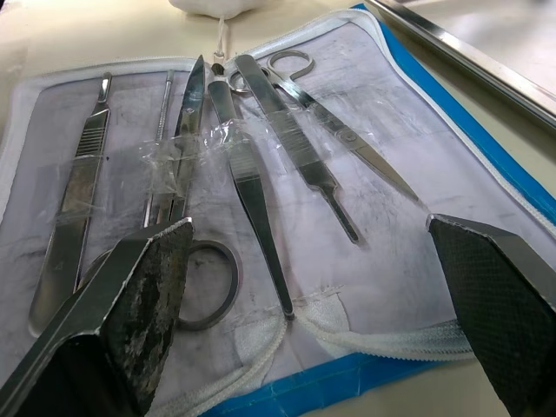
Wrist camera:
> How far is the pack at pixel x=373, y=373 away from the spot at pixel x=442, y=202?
about 58 mm
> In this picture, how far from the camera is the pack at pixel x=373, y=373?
about 80 mm
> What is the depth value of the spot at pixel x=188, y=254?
about 96 mm
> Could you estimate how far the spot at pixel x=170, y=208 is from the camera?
about 112 mm
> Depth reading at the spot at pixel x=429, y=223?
about 98 mm
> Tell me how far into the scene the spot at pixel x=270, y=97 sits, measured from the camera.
about 147 mm
